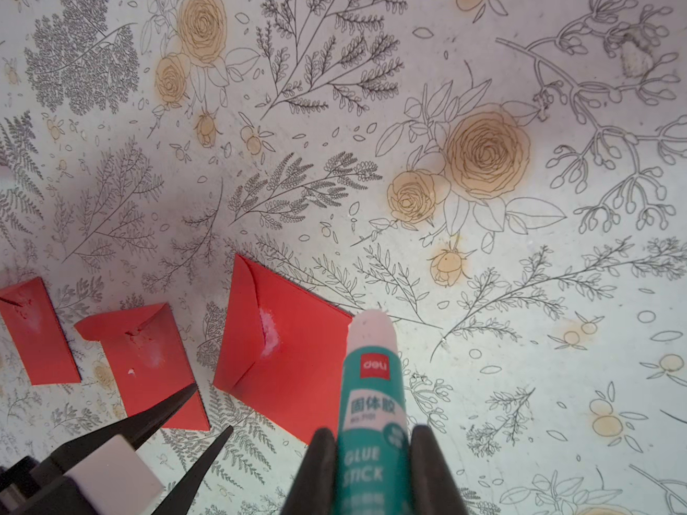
closer to camera (the spot at pixel (509, 431) vs the glue stick located at (367, 378))	the glue stick located at (367, 378)
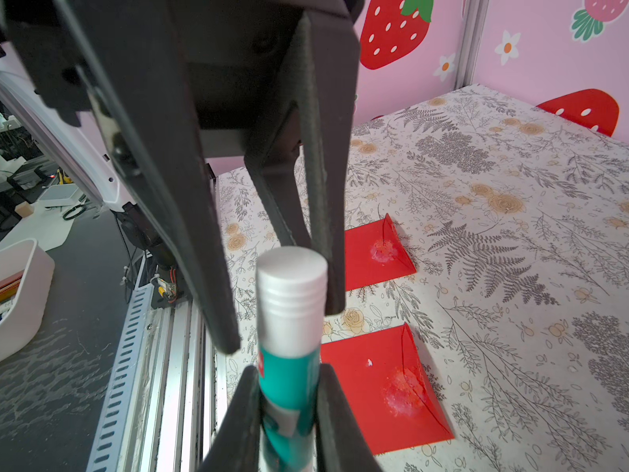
closer to camera (the spot at pixel (291, 274) vs the spot at pixel (246, 149))	the spot at pixel (291, 274)
